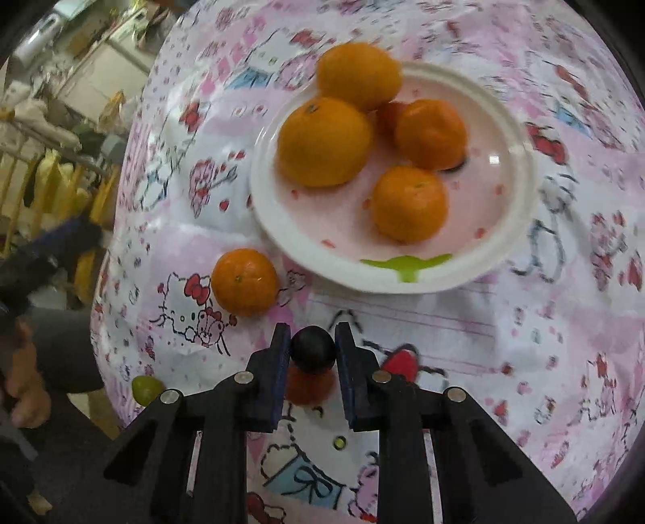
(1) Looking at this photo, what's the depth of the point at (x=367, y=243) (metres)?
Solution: 0.146
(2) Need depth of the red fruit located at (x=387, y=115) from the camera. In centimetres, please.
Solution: 14.0
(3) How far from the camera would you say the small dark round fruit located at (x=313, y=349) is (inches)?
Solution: 4.4
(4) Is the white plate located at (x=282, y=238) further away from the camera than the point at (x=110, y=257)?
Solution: No
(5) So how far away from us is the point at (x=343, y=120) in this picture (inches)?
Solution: 4.8
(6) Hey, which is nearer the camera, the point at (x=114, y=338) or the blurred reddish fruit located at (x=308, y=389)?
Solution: blurred reddish fruit located at (x=308, y=389)
